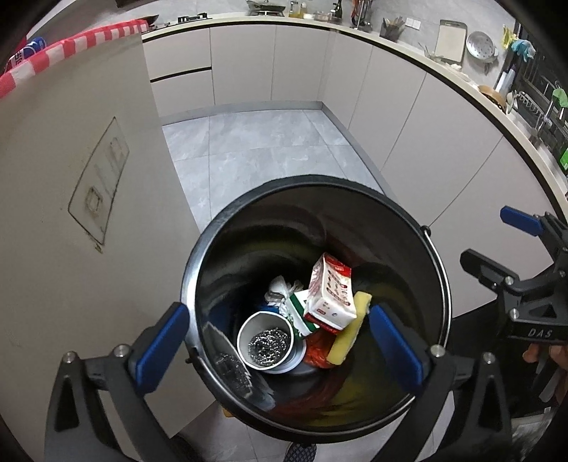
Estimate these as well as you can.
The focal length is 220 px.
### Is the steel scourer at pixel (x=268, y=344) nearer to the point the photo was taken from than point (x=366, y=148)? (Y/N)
Y

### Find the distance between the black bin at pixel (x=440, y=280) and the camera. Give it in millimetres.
169mm

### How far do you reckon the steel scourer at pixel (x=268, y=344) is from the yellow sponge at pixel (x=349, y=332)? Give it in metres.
0.109m

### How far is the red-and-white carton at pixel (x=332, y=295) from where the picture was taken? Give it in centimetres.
23.8cm

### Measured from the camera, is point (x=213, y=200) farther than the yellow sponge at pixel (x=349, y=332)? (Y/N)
Y

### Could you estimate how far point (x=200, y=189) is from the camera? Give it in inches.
42.0in

